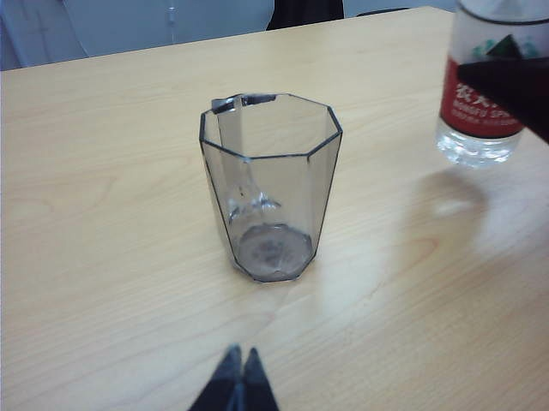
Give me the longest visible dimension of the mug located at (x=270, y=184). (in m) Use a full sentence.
Based on the photo, the length of the mug located at (x=270, y=184) is estimated at 0.122 m.
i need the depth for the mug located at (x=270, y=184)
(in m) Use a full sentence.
In camera coordinates, the mug located at (x=270, y=184) has a depth of 0.202 m.
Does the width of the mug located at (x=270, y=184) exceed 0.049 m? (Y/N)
Y
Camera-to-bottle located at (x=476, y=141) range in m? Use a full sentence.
The depth at the bottle located at (x=476, y=141) is 0.298 m.
